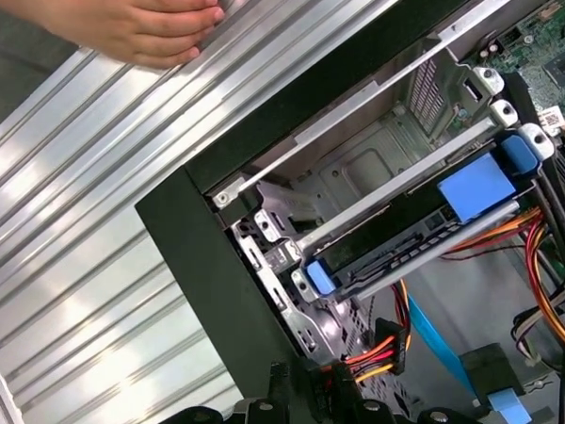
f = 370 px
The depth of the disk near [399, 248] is 18 centimetres.
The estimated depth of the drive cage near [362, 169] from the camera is 33 centimetres.
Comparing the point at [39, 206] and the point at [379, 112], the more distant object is the point at [39, 206].
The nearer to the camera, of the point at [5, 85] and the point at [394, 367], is the point at [394, 367].
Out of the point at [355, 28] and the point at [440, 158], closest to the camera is the point at [440, 158].
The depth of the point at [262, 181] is 21 centimetres.
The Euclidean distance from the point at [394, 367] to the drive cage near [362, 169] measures 19 centimetres.
